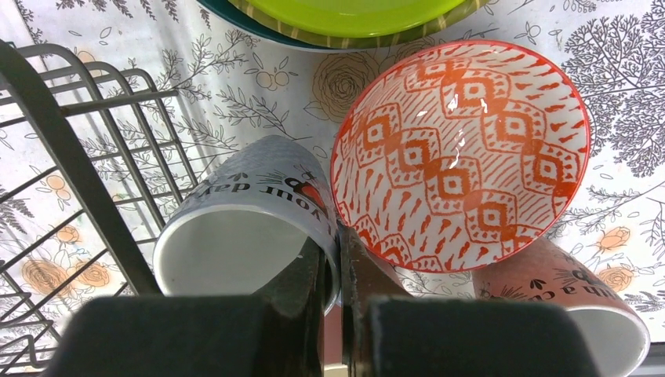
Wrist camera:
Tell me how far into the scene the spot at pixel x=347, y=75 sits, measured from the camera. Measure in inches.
7.6

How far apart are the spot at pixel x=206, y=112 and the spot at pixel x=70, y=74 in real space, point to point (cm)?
8.2

